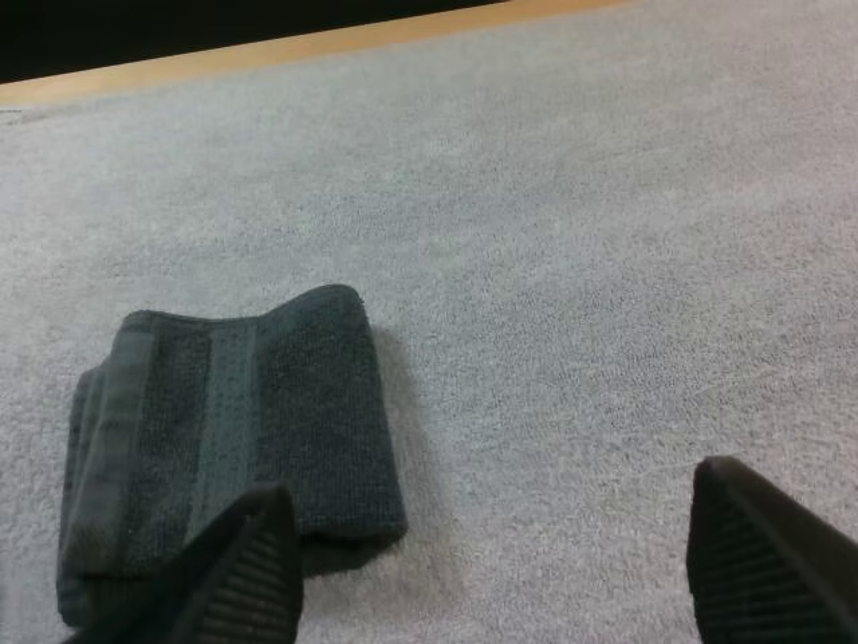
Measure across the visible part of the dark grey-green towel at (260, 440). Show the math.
Actual size: about 12.9 cm
Edges: (66, 476), (385, 418)
Size in the image = sqrt((385 - 66)^2 + (476 - 418)^2) = 324 px
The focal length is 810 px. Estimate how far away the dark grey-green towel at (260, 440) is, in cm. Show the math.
Depth = focal length * actual size / size in the image = 810 * 12.9 / 324 = 32.2 cm
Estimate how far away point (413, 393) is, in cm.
35.7
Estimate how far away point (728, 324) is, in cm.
37.5
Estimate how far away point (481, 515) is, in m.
0.314
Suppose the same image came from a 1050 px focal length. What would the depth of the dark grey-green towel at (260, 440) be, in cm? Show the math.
Depth = focal length * actual size / size in the image = 1050 * 12.9 / 324 = 41.8 cm
